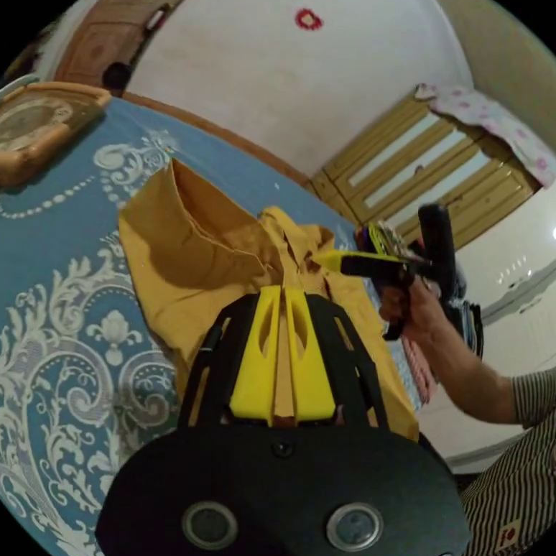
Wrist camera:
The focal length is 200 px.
distance camera to point (237, 159): 67 centimeters
point (383, 366) range from camera: 57 centimeters
Euclidean distance point (383, 366) to point (263, 130): 280 centimeters
camera range to point (362, 146): 240 centimeters
depth of point (263, 130): 222 centimeters
point (103, 263) z distance from camera: 24 centimeters
point (131, 363) depth estimate: 21 centimeters
point (324, 173) camera distance: 287 centimeters
